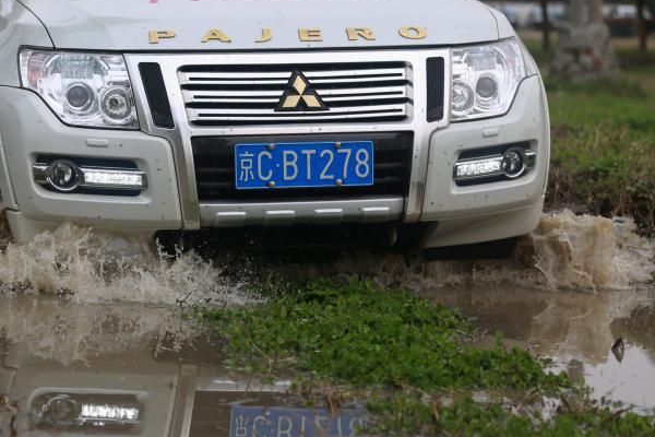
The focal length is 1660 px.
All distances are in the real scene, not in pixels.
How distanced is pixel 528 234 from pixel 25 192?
2238 mm

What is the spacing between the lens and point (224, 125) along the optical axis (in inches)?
239

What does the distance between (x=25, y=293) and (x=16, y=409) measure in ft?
5.48

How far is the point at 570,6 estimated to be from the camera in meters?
21.7

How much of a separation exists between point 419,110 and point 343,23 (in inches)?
17.3

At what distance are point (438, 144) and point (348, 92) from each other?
0.40 m

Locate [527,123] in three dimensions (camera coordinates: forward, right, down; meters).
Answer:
(6.54, 0.78, -0.37)

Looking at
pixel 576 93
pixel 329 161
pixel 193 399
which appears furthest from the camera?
pixel 576 93

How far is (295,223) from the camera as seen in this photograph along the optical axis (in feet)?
20.3

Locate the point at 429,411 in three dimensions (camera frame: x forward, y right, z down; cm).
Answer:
(462, 28, 53)

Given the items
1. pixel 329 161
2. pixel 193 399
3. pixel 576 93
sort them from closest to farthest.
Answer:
pixel 193 399
pixel 329 161
pixel 576 93

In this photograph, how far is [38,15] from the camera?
6.33 m

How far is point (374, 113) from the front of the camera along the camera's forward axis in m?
6.21

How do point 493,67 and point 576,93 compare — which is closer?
point 493,67

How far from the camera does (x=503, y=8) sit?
256 feet

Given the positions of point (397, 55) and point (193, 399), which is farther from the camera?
point (397, 55)

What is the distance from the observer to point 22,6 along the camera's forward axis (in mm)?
6509

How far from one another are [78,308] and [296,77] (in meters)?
1.18

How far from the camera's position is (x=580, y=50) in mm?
21363

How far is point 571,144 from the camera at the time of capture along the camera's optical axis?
984cm

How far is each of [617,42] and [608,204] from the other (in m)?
50.5

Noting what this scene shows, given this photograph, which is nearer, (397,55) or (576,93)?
(397,55)

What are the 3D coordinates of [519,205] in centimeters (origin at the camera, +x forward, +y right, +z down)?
(663, 75, -5)
